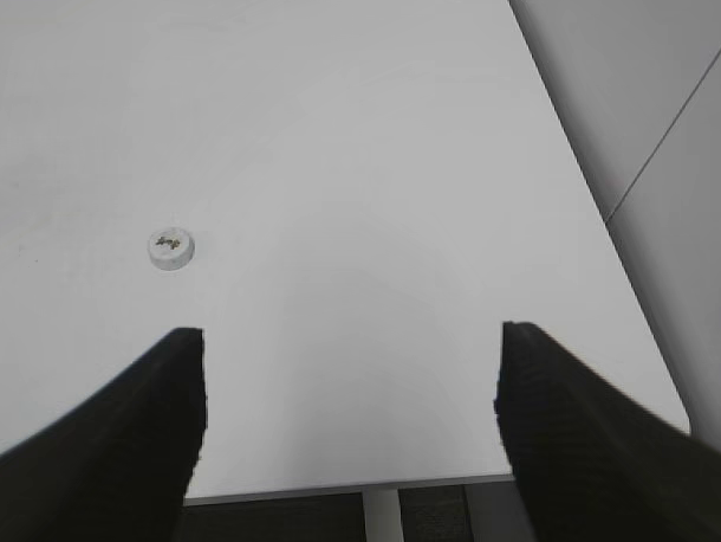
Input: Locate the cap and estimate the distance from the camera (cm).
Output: <169, 247>, 39.5 cm
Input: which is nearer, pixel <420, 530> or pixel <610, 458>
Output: Pixel <610, 458>.
